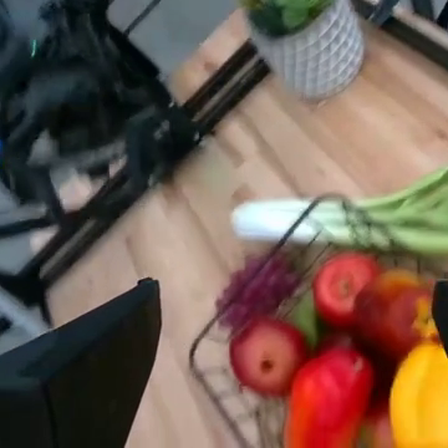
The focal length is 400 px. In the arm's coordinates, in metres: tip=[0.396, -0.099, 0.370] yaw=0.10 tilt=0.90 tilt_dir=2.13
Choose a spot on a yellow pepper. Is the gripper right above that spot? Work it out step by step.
Yellow pepper: pixel (436, 422)
Going straight down, the gripper lands at: (432, 362)
Gap right in the image ~ -0.002 m
Gap up in the image ~ -0.038 m
Image right, in the arm's axes = (cos(yaw), sin(yaw)) = (cos(0.10), sin(0.10)) = (0.995, 0.100)
Image up, in the arm's axes = (-sin(yaw), cos(yaw)) = (-0.100, 0.995)
Move = gap right * image right + gap up * image up = -0.002 * (0.995, 0.100) + (-0.038) * (-0.100, 0.995) = (0.002, -0.038) m
Target = tip + move = (0.396, -0.099) + (0.002, -0.038) = (0.398, -0.137) m
Distance to move = sqrt(0.002**2 + (-0.038)**2) = 0.038 m
Lined up (within 0.02 m)? 0.038 >= 0.02, so no
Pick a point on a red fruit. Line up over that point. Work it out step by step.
Red fruit: pixel (350, 269)
Going straight down, the gripper lands at: (432, 362)
Gap right in the image ~ -0.074 m
Gap up in the image ~ 0.099 m
Image right, in the arm's axes = (cos(yaw), sin(yaw)) = (cos(0.10), sin(0.10)) = (0.995, 0.100)
Image up, in the arm's axes = (-sin(yaw), cos(yaw)) = (-0.100, 0.995)
Move = gap right * image right + gap up * image up = -0.074 * (0.995, 0.100) + 0.099 * (-0.100, 0.995) = (-0.084, 0.091) m
Target = tip + move = (0.396, -0.099) + (-0.084, 0.091) = (0.312, -0.008) m
Distance to move = sqrt((-0.084)**2 + 0.091**2) = 0.124 m
Already lined up (within 0.02 m)? 0.124 >= 0.02, so no
